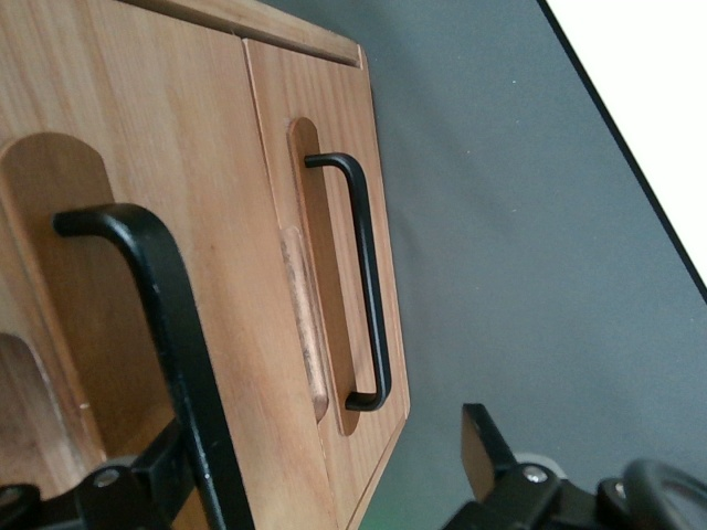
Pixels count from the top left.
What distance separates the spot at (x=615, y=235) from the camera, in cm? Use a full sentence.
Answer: Measured from the camera, the spot at (x=615, y=235) is 31.6 cm away.
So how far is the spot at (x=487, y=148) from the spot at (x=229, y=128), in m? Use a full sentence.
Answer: The direct distance between the spot at (x=487, y=148) and the spot at (x=229, y=128) works out to 0.215 m.
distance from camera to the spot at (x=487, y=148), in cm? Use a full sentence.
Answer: The camera is separated from the spot at (x=487, y=148) by 33.2 cm.
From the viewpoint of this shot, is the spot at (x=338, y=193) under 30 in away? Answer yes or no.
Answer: yes
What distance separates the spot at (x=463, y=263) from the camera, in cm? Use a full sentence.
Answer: From the viewpoint of this photo, the spot at (x=463, y=263) is 36.9 cm away.
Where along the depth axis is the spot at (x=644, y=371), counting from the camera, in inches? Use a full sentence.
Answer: Seen from the camera, the spot at (x=644, y=371) lies at a depth of 13.3 in.
